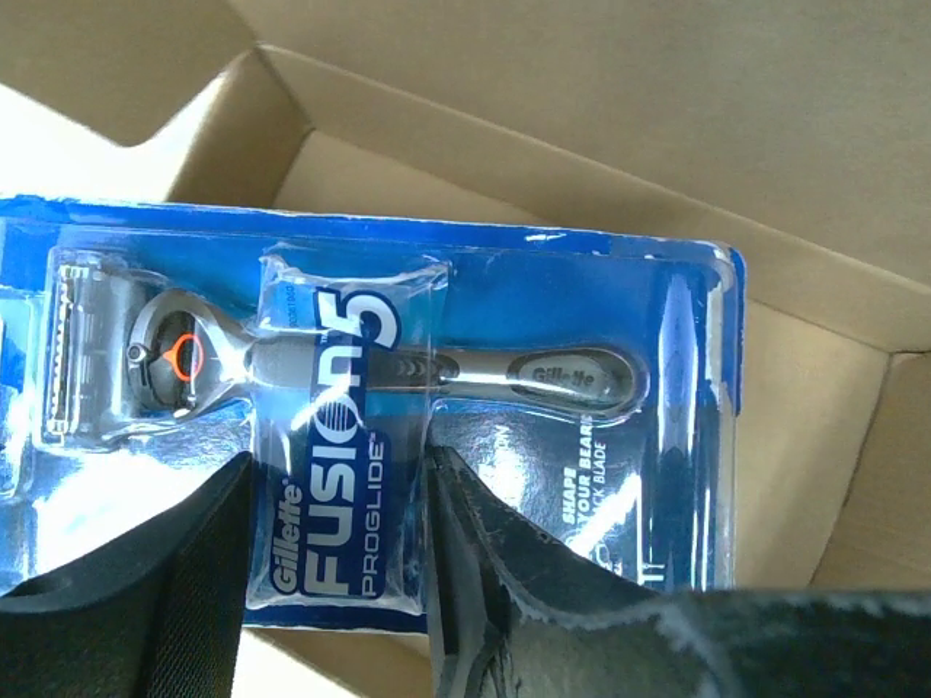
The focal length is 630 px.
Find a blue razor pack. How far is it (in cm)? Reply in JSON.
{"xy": [181, 335], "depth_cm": 14.1}
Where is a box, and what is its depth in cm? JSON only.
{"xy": [768, 127], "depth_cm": 14.0}
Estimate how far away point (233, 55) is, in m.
0.212
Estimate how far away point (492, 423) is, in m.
0.141
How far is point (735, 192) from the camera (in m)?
0.171
